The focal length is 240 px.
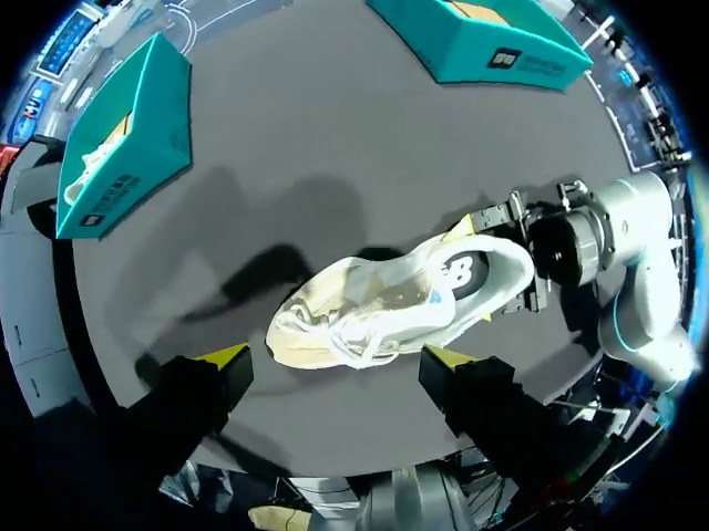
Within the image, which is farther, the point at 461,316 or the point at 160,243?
the point at 160,243

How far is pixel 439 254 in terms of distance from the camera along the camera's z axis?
0.634ft

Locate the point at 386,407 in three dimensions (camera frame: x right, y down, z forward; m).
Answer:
(0.058, 0.209, 0.294)

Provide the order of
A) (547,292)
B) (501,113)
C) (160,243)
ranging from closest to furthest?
(547,292)
(501,113)
(160,243)

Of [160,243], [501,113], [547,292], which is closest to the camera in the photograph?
[547,292]

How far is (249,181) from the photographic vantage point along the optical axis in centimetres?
28.8

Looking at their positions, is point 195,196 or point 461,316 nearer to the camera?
point 461,316

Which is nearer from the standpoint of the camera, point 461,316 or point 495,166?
point 461,316

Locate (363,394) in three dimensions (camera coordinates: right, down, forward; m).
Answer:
(0.024, 0.183, 0.295)

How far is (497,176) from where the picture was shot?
264 millimetres

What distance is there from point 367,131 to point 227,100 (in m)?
0.246

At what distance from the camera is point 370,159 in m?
0.276

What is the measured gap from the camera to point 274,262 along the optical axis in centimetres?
29.1

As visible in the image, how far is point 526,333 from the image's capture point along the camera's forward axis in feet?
0.894

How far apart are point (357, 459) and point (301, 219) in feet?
1.326

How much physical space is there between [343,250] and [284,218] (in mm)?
87

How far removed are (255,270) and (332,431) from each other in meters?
0.276

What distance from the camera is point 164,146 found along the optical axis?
0.225 meters

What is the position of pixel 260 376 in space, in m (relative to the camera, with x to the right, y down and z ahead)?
(-0.127, 0.166, 0.303)

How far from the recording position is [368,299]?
0.207 metres

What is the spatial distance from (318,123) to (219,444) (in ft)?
1.999

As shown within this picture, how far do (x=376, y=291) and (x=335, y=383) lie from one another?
171 mm

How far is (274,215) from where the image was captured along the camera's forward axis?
288 mm
